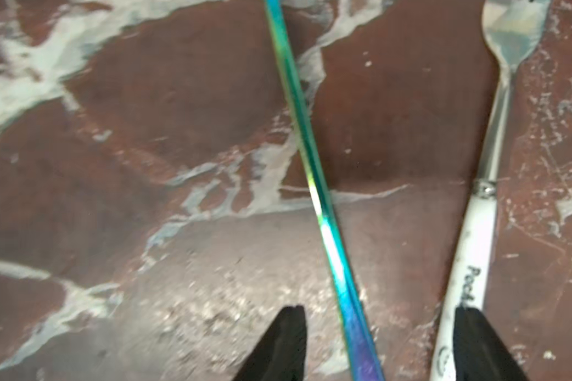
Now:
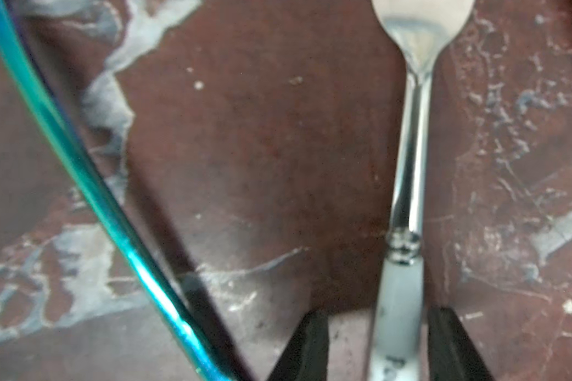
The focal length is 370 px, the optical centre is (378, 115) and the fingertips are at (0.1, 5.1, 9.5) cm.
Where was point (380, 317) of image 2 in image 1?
[465, 238]
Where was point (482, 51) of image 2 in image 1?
[540, 70]
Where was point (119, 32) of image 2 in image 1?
[330, 23]
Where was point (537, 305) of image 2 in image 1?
[555, 255]
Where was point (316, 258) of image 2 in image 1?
[417, 194]
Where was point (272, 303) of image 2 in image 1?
[381, 223]
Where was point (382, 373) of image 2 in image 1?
[464, 278]
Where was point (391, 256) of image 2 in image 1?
[479, 193]
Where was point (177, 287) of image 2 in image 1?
[327, 199]
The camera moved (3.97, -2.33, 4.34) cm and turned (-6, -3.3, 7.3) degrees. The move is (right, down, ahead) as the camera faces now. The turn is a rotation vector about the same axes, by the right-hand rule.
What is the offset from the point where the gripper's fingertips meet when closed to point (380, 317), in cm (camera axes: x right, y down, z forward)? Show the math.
Match in image 1: (465, 238)
Lens distortion: small
Corrected for the turn = (465, 238) rotated by (6, 3.3, -7.3) degrees = (498, 185)
Parallax in y = 185 - 317 = -132 px
Pixels from centre = 185 - 115 = 70 px
Depth = (focal length * move down - pixels from centre * move ahead) / parallax = (370 * (-2.33) - 70 * 4.34) / (-132) = (-862.1 - 303.8) / (-132) = -1165.9 / (-132) = 8.8 cm
Right of the camera ~ 0.1 cm
Down from the camera ~ 4.5 cm
Offset = (right, down, depth) - fingertips = (0.1, 4.5, 8.8) - (0.1, 5.1, 9.5) = (0.0, -0.6, -0.7) cm
If I closed now, would that point be between the fingertips? yes
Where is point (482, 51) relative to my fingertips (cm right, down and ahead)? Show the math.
Match in image 1: (540, 70)
Lens distortion: small
Corrected for the turn = (540, 70) rotated by (6, 3.3, -7.3) degrees = (560, 5)
Parallax in x = 560 - 482 = 78 px
Pixels from centre = 560 - 378 = 182 px
Depth = (focal length * move right - pixels from centre * move ahead) / parallax = (370 * 3.97 - 182 * 4.34) / 78 = (1468.9 - 789.88) / 78 = 679.02 / 78 = 8.7 cm
Right of the camera = (x - centre x) * depth / focal length = (482 - 378) * 8.7 / 370 = 2.4 cm
Down from the camera = (y - centre y) * depth / focal length = (51 - 115) * 8.7 / 370 = -1.5 cm
Offset = (right, down, depth) - fingertips = (2.4, -1.5, 8.7) - (0.1, 5.1, 9.5) = (2.3, -6.6, -0.8) cm
If I closed now, would that point be between the fingertips? no
